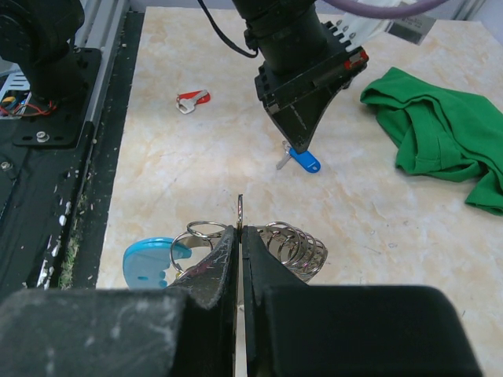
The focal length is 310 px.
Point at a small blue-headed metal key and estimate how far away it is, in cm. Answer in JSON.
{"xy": [306, 160], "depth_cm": 39.2}
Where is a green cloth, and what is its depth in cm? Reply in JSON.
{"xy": [446, 131], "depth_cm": 38.5}
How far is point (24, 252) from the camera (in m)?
0.298
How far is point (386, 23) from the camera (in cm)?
24.7
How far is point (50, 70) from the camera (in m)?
0.361
